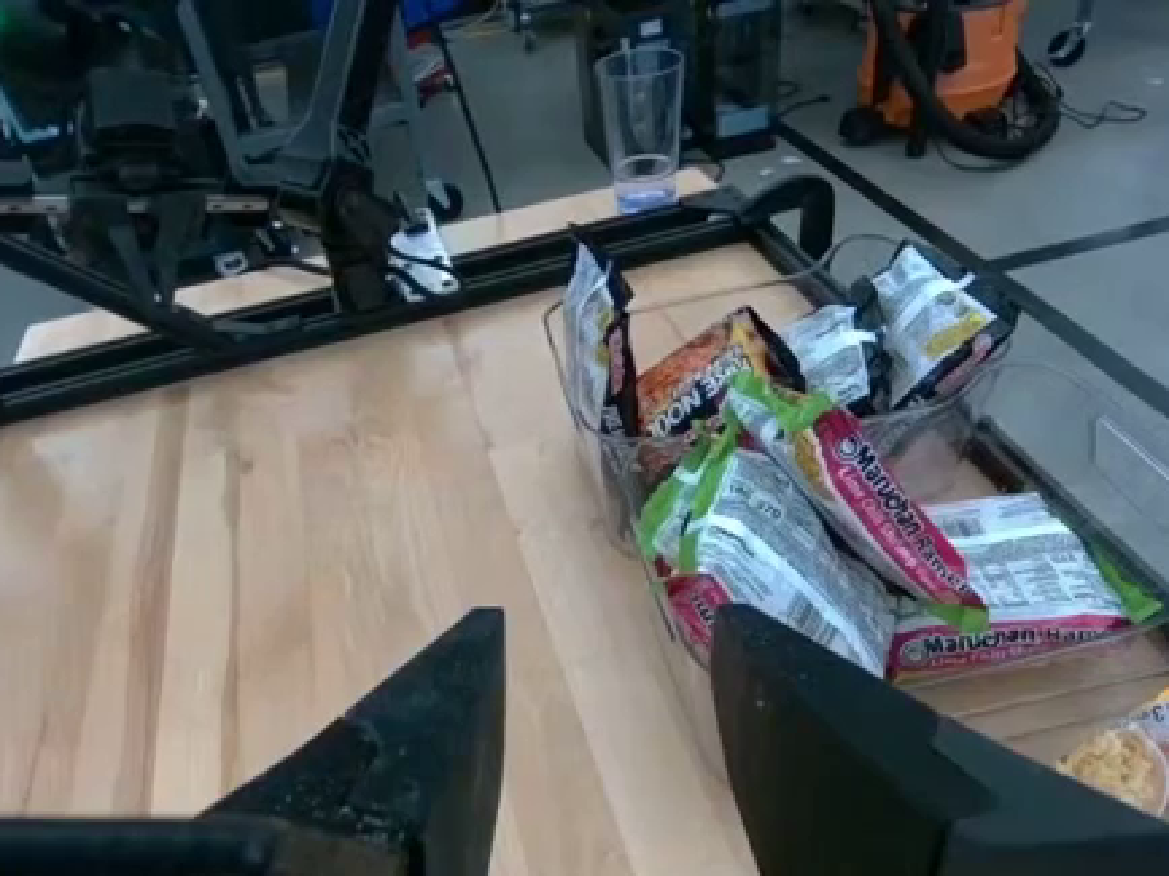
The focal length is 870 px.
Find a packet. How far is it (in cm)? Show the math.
Position in the image: (806, 432)
Endpoints: (756, 375), (980, 626)
Span in the image = √((980 − 756)² + (626 − 375)²) = 336 px
Physical span ≈ 15.5 cm
Distance = focal length × physical span / span in the image = 870 × 15.5 / 336 = 40.1 cm
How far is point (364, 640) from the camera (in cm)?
52.4
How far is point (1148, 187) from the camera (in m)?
2.43
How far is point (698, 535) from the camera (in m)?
0.39
